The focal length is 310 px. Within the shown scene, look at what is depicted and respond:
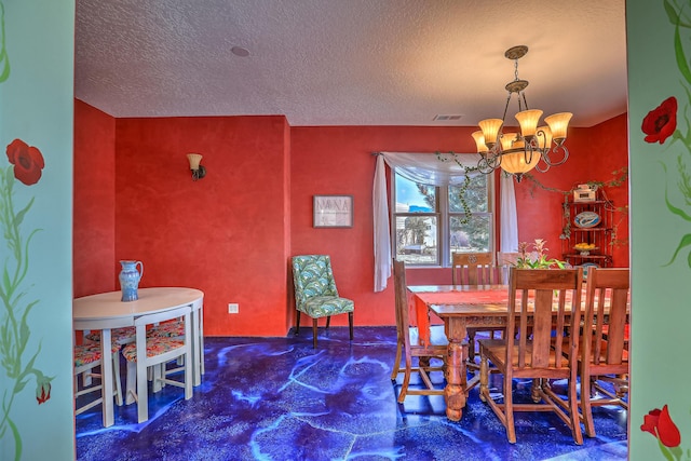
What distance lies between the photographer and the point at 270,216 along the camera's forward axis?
3564mm

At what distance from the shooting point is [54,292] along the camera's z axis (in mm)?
744

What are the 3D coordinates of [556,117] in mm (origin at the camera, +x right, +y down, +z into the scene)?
(1529, -821, 2234)

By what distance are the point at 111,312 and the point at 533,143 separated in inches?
130

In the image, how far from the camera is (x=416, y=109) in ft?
11.2

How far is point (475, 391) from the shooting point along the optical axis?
94.1 inches

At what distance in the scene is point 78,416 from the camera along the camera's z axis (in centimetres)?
205

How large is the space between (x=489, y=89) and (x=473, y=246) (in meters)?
1.95

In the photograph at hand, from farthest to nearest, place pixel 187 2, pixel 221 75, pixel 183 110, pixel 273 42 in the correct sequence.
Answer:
pixel 183 110
pixel 221 75
pixel 273 42
pixel 187 2

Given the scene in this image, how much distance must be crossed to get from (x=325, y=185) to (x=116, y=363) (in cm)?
271

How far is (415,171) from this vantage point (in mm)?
3924

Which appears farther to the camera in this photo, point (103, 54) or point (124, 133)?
point (124, 133)

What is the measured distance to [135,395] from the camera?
7.05 feet

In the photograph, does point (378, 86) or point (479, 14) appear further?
point (378, 86)

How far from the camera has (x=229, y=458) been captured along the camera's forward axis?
168 centimetres

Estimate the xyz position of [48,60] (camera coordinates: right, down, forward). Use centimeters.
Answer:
(-70, -40, 73)

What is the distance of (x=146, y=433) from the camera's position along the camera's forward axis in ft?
6.15

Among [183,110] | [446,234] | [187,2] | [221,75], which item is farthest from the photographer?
[446,234]

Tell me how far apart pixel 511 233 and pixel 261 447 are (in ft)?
11.6

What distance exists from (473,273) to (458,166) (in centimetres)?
151

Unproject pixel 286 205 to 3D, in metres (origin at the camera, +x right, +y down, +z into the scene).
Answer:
(-0.71, -0.30, 3.73)

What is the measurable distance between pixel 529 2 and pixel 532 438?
2579 mm

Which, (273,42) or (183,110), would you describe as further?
(183,110)
